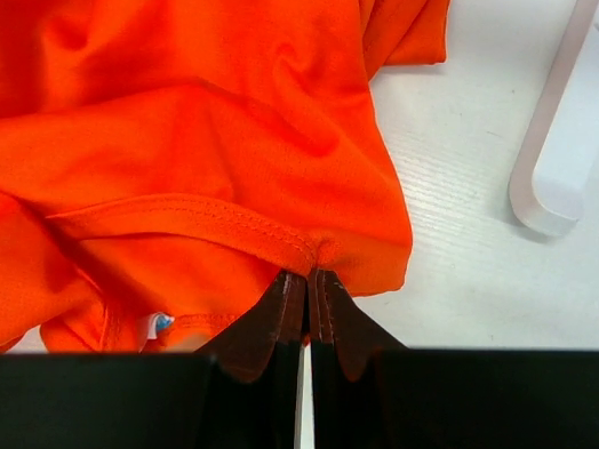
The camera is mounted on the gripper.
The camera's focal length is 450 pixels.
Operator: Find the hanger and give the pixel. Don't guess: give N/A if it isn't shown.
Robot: N/A
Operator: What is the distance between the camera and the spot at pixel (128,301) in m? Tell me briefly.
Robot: 0.179 m.
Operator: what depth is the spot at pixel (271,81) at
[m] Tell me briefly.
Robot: Looks like 0.178 m.
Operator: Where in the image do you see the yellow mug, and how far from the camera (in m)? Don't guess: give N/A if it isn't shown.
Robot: N/A
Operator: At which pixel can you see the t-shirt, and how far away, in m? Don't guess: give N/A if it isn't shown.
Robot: (175,128), 0.176 m
